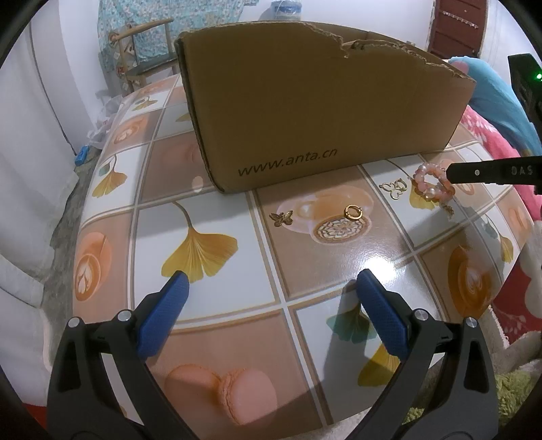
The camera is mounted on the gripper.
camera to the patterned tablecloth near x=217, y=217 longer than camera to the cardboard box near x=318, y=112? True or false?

True.

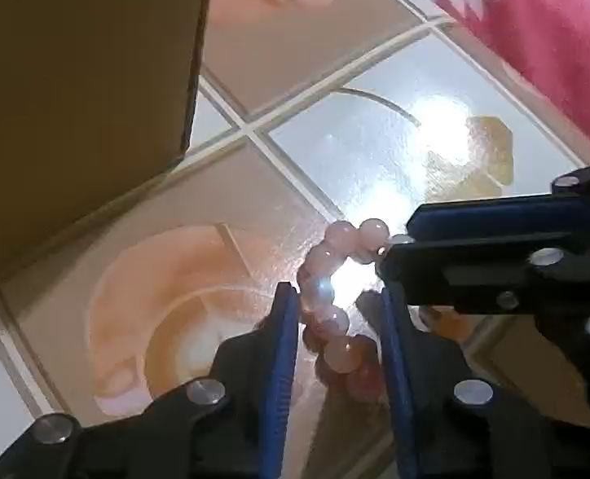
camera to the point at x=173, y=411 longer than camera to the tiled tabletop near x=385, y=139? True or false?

False.

